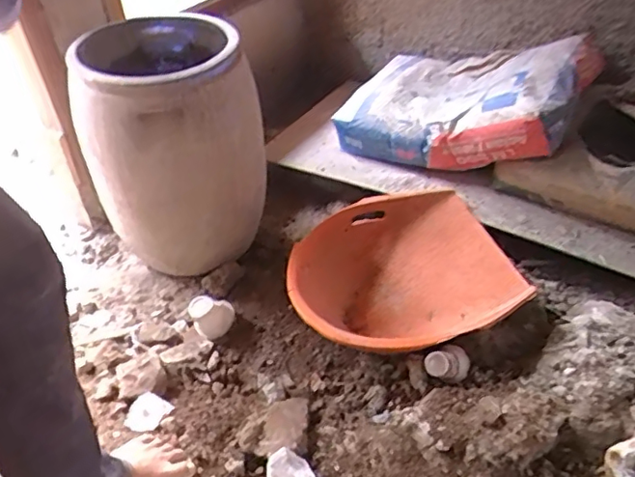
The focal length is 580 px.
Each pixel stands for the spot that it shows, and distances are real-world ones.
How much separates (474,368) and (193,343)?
55.9 cm

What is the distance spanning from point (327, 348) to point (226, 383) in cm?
21.5

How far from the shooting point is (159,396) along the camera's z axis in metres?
1.054

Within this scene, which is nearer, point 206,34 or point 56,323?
point 56,323

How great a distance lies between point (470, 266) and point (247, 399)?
0.494 meters

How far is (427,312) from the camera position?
1.135 m

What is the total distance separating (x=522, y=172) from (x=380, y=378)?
19.42 inches

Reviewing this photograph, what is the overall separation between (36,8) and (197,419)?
0.913 metres

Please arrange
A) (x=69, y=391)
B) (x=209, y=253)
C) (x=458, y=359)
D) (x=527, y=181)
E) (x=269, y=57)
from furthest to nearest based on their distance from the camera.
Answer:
(x=269, y=57) > (x=209, y=253) > (x=527, y=181) > (x=458, y=359) > (x=69, y=391)

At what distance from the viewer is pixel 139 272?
1.376m

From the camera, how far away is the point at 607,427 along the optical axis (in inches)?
34.08

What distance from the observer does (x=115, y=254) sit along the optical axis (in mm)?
1403

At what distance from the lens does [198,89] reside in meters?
1.032

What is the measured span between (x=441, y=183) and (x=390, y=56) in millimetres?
489

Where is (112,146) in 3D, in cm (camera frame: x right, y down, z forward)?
(-38.0, -17.1, 106.9)

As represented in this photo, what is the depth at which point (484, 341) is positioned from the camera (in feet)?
3.453

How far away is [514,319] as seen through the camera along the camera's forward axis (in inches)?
43.06

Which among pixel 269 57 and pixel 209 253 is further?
pixel 269 57

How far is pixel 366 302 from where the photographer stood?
3.984 feet

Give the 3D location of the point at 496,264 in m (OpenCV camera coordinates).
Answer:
(0.329, 0.047, 1.060)

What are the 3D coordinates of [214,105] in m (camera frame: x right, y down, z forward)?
(-0.189, -0.244, 1.060)

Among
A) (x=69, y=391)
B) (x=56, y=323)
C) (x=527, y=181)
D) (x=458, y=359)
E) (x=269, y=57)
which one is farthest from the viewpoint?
(x=269, y=57)

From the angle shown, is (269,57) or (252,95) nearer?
(252,95)
